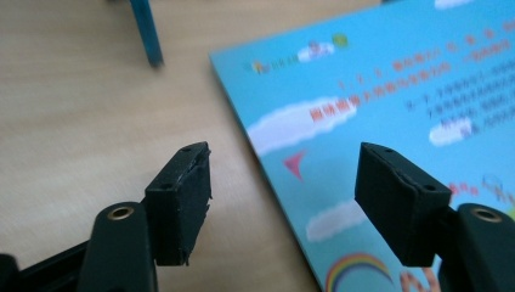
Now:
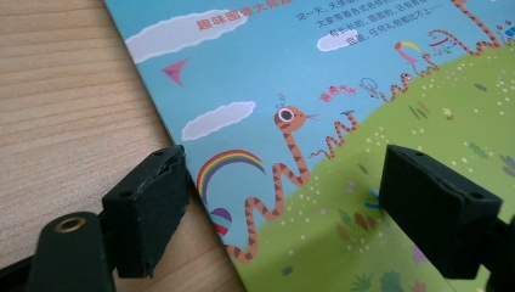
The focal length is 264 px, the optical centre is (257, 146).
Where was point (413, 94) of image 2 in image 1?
out of view
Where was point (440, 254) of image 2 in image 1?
on the gripper
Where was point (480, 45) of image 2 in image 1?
out of view
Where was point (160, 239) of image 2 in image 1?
on the gripper
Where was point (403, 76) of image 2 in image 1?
out of view
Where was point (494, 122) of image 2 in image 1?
out of view
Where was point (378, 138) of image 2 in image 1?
out of view
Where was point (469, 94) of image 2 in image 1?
out of view
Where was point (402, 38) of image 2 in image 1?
out of view
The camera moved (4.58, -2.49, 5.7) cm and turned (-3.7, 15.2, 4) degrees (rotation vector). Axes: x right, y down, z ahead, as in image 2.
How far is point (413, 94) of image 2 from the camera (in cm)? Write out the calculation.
Same point in image 1: out of view, so can't triangulate
Estimated depth ≈ 12.0 cm
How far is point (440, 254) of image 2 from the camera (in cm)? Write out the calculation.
Same point in image 1: it moves with the camera, so can't triangulate
Estimated depth ≈ 6.8 cm
